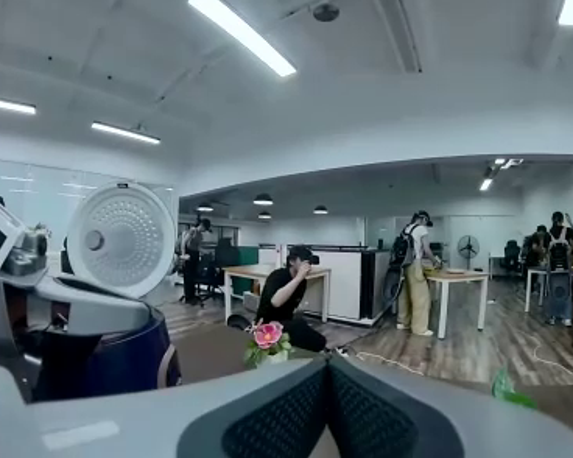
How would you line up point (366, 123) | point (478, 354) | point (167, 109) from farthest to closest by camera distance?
point (167, 109)
point (366, 123)
point (478, 354)

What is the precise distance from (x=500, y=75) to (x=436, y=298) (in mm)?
3663

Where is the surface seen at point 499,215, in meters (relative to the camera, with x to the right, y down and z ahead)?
(4.663, -0.368, 3.945)

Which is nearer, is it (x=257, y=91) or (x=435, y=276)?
(x=435, y=276)

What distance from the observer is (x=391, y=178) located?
16.915ft

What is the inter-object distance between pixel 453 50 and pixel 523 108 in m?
1.047

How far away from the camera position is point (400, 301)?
2.556 m

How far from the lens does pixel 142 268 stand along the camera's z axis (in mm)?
511

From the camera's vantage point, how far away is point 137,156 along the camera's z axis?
201.82 inches

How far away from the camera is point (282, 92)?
145.00 inches

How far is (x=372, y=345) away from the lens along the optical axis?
2.125m

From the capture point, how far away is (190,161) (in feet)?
17.961

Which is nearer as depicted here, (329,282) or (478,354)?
(478,354)

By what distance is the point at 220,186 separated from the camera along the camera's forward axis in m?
4.696

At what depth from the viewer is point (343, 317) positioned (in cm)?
282.4

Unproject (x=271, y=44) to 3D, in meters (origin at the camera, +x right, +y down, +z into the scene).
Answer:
(-0.184, -1.604, 1.802)

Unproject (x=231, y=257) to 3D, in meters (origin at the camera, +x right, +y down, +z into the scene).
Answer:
(-0.948, 0.483, 4.024)

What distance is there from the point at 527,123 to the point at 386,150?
5.498ft

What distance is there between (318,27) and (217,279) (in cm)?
381.9

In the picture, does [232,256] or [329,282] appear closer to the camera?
[329,282]

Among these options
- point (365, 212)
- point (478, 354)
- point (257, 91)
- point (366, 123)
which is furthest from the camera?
point (365, 212)

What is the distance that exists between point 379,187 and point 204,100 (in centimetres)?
416.2

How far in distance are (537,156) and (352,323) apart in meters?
2.954
